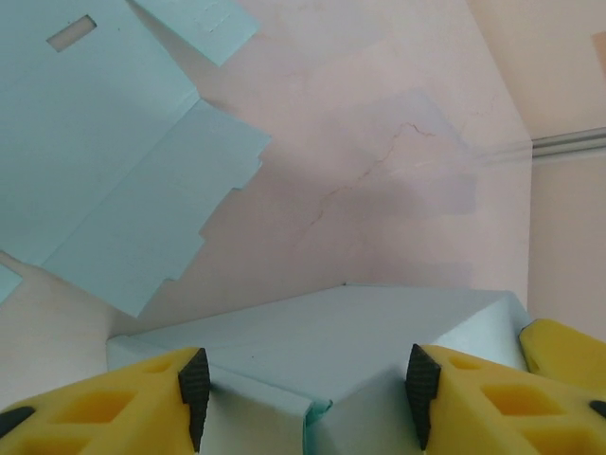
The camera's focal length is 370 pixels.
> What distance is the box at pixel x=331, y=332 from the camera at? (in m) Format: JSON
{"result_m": 0.129}
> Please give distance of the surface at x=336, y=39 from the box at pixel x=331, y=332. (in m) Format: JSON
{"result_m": 0.208}
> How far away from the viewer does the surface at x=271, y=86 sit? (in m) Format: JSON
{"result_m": 0.207}
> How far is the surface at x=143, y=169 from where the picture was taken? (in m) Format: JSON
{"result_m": 0.149}
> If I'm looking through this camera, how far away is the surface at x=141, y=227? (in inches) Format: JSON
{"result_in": 5.3}
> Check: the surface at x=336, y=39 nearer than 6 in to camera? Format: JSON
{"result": false}
